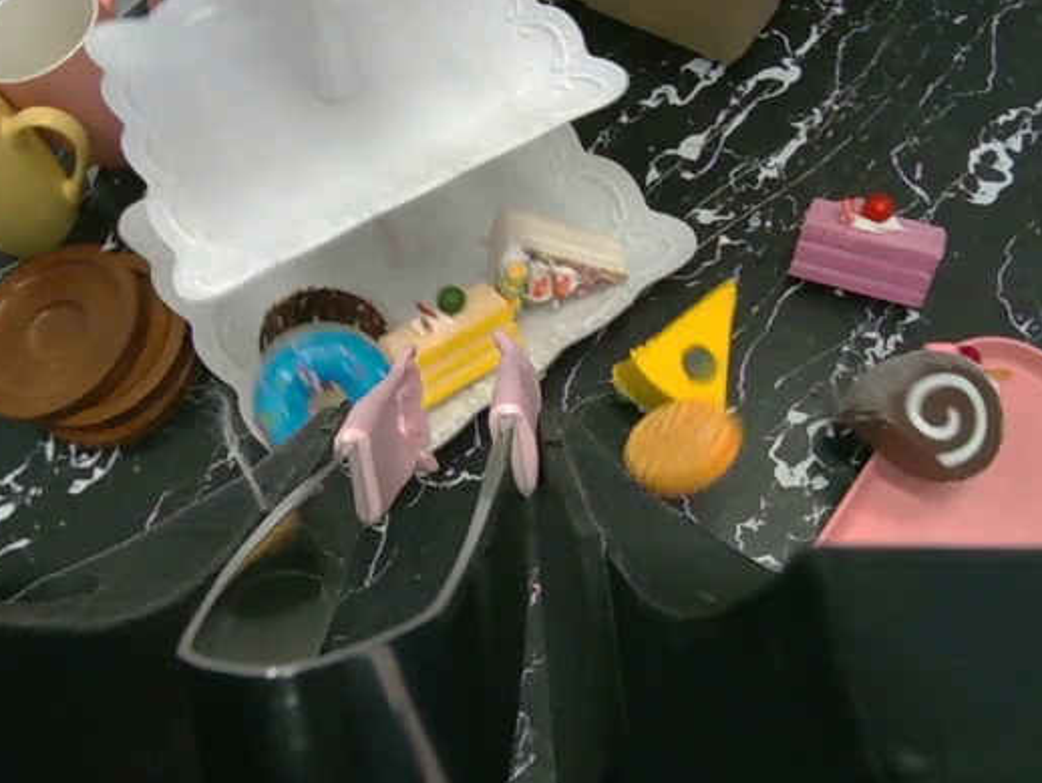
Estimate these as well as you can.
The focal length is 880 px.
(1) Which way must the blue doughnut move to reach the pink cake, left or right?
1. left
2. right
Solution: 2
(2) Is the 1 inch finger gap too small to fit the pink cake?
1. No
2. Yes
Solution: 2
